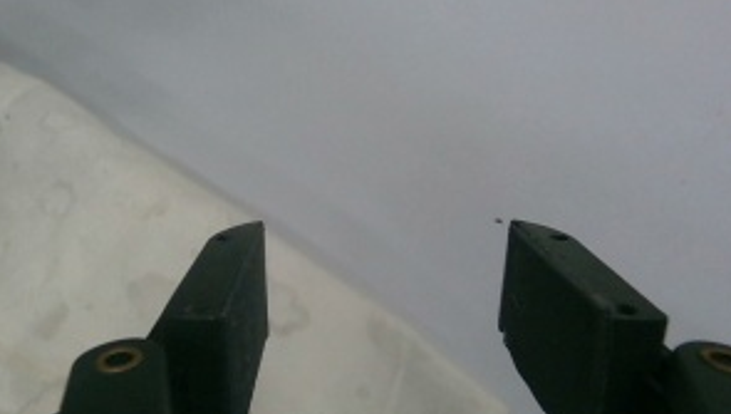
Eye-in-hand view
What's the depth to the spot at (x=219, y=177) (inches)? A rough figure will do.
Approximately 8 in.
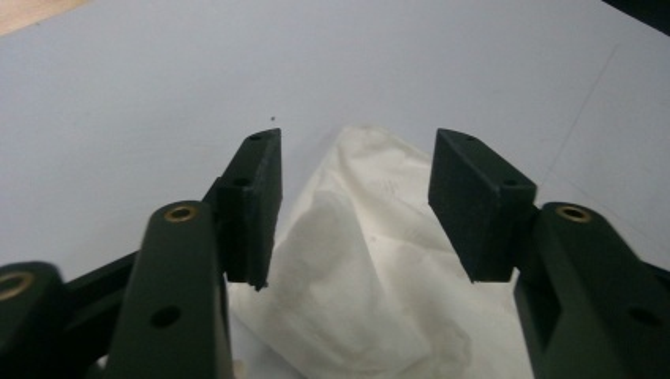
What's the depth to the spot at (x=593, y=226) (inches)? A rough figure will do.
Approximately 3 in.
